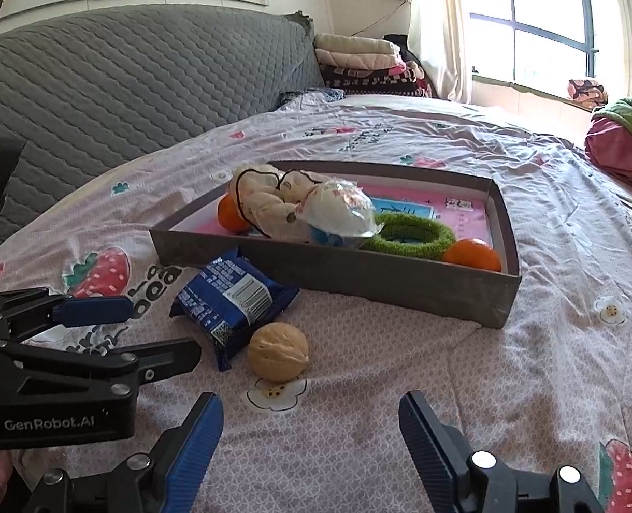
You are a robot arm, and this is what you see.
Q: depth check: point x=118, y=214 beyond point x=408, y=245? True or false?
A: True.
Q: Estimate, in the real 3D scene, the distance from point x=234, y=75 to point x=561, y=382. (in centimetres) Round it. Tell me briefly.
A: Somewhere around 136 centimetres.
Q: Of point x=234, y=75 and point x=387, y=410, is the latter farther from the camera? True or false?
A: False.
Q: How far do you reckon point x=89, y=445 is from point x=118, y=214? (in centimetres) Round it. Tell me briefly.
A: I'd say 38 centimetres.
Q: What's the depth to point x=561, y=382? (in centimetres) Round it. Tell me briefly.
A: 12 centimetres from the camera.
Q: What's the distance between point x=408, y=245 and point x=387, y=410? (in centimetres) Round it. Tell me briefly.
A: Estimated: 12 centimetres.
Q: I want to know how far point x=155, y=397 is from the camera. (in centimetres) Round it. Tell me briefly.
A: Approximately 15 centimetres.
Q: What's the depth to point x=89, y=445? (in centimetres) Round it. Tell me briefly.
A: The camera is 12 centimetres from point x=89, y=445.
